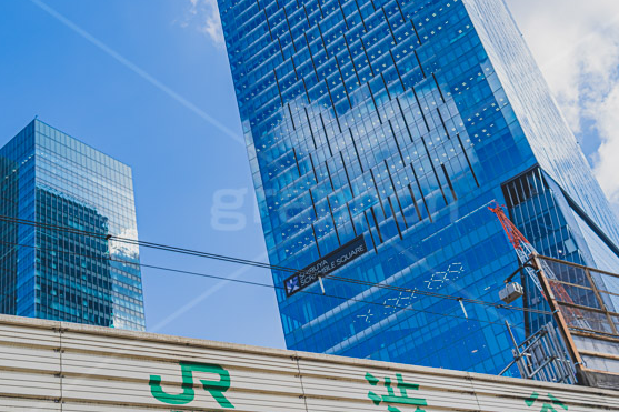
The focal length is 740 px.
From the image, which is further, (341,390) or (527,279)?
(527,279)

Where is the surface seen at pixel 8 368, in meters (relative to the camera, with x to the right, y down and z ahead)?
(-4.31, 2.33, 10.81)

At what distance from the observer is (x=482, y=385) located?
1621 cm

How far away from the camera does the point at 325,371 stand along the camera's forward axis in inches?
560

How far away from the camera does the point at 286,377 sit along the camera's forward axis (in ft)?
44.8

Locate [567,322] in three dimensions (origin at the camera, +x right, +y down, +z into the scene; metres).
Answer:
(7.79, 3.53, 22.20)

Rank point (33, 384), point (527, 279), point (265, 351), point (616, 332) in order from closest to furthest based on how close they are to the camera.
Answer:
point (33, 384)
point (265, 351)
point (616, 332)
point (527, 279)

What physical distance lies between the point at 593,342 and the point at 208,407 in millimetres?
12717

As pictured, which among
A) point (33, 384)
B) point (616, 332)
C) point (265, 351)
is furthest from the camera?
point (616, 332)

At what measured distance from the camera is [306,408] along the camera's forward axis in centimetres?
1345

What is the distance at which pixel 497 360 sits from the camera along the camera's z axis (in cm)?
7904

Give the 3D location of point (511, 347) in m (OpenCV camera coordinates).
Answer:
(21.56, 15.04, 78.50)

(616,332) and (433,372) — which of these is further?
(616,332)

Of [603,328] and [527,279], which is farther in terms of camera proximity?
[527,279]

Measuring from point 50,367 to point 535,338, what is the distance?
16429 mm

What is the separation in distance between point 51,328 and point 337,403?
5365 millimetres

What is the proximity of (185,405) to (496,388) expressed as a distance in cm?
755

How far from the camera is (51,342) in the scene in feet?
37.6

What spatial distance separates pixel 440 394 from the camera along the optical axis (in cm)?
1542

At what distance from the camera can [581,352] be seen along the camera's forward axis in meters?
19.9

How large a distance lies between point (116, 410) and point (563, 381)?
13719 mm

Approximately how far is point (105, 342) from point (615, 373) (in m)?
14.2

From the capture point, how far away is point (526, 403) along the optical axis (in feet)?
54.4
